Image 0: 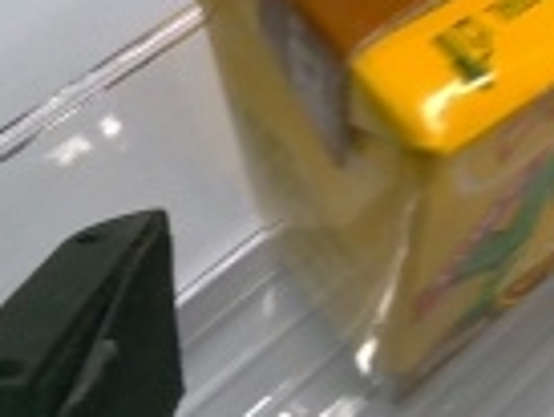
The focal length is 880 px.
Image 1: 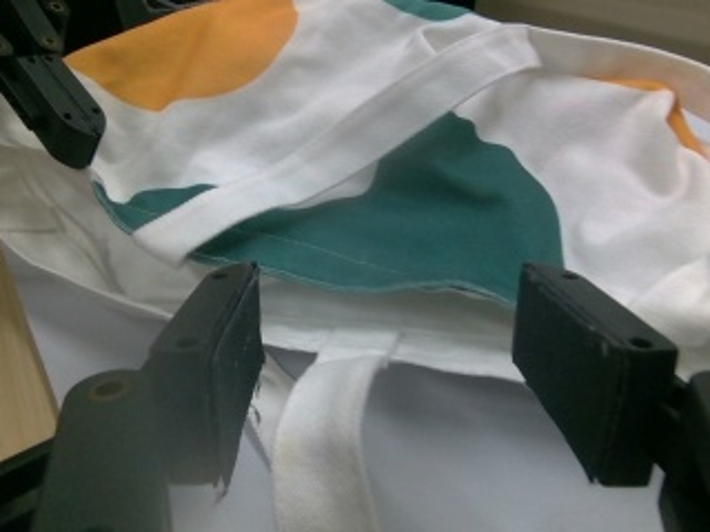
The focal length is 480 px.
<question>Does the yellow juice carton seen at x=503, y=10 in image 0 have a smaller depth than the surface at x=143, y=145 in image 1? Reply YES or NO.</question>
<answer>YES</answer>
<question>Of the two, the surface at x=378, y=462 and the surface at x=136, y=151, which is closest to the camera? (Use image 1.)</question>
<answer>The surface at x=378, y=462</answer>
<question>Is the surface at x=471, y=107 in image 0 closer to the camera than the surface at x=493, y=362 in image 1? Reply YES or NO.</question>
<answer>YES</answer>
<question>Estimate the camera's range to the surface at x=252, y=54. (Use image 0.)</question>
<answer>About 82 mm</answer>
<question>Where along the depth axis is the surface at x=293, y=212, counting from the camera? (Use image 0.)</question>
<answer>About 117 mm</answer>
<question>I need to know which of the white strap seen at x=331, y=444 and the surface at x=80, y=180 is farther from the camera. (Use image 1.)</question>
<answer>The surface at x=80, y=180</answer>
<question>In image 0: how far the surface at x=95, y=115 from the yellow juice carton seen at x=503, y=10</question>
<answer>About 145 mm</answer>
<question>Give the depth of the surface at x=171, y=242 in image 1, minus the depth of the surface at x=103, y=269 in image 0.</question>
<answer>102 mm</answer>
